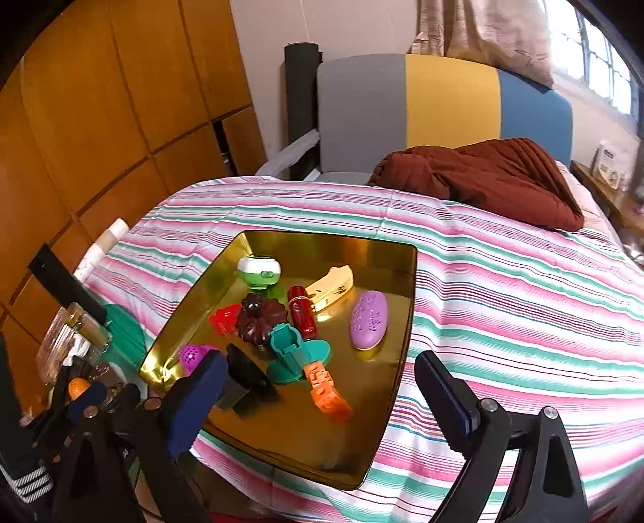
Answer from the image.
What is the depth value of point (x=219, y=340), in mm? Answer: 291 mm.
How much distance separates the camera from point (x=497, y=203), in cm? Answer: 37.3 cm.
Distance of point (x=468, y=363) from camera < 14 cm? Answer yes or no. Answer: No.
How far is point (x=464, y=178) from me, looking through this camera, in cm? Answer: 40.9 cm.
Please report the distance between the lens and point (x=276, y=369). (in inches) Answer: 9.8 in.
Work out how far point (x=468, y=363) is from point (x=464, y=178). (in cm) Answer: 37.4 cm.
